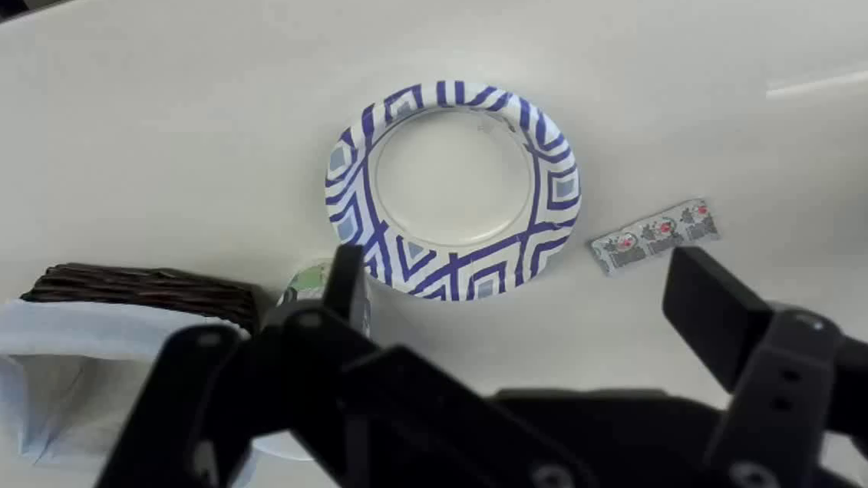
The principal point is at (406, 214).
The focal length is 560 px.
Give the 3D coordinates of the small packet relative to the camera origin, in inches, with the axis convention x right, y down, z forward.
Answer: (6.9, 0.3, 14.2)
